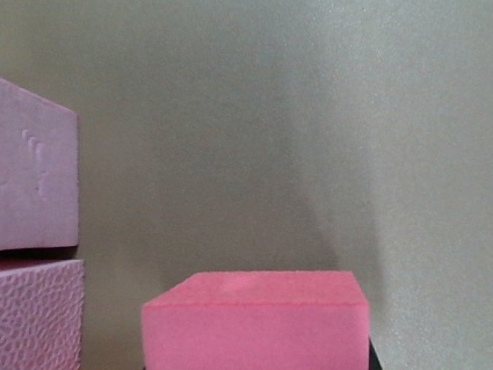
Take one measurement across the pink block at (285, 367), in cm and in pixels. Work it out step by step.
True size ≈ 5.8 cm
Edges: (146, 367), (367, 367)
Size in pixels = 367 − 146 = 221 px
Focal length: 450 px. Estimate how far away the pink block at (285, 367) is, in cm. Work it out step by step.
Distance from the camera = focal length × true size / size in pixels = 450 × 5.8 / 221 = 11.8 cm
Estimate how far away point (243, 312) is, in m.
0.114
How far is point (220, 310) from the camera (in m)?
0.114
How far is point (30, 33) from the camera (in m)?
0.206
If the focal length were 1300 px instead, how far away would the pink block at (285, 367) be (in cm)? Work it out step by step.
Distance from the camera = focal length × true size / size in pixels = 1300 × 5.8 / 221 = 34.1 cm
